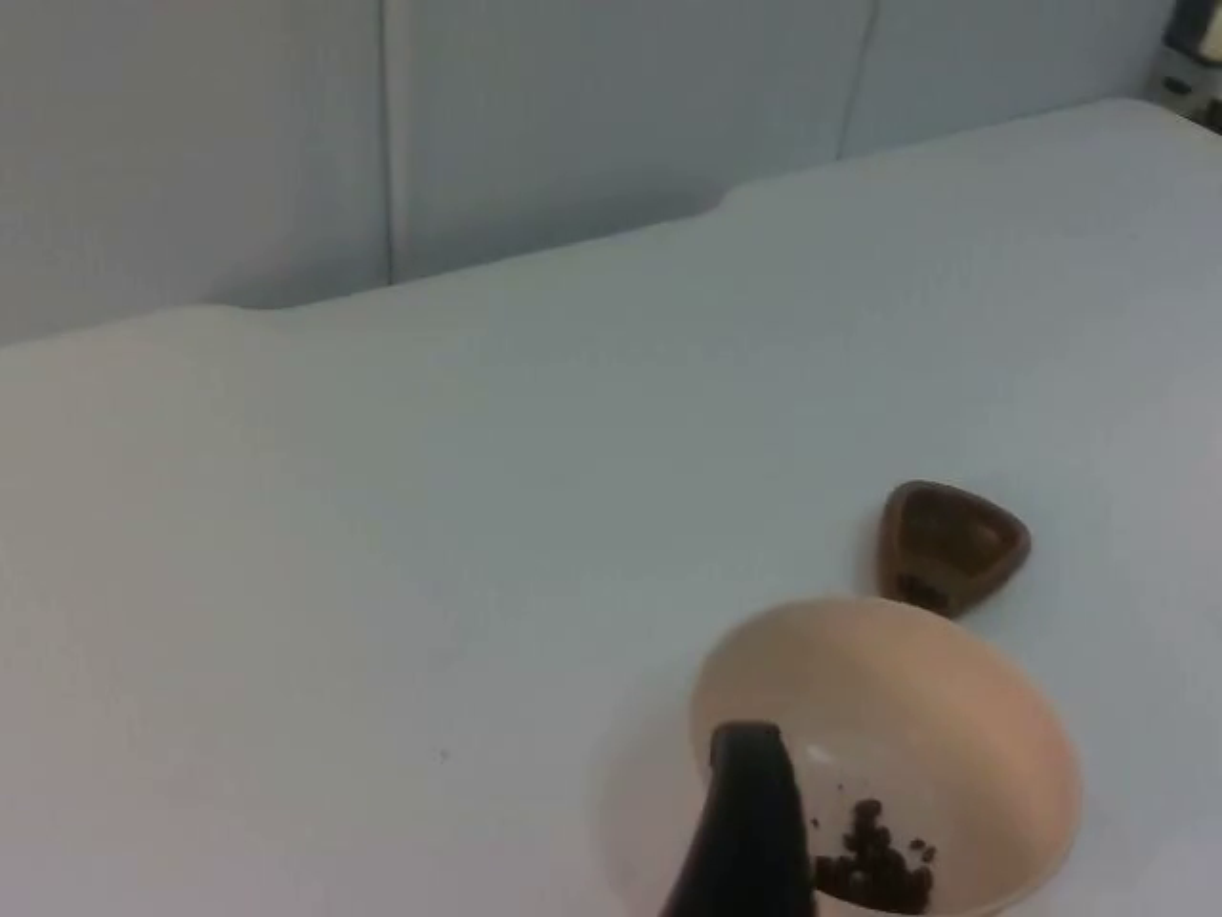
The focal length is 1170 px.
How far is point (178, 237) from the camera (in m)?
0.711
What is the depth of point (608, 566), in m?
0.591
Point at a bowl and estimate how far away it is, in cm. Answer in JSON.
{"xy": [898, 711], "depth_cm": 50.0}
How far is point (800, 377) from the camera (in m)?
0.739
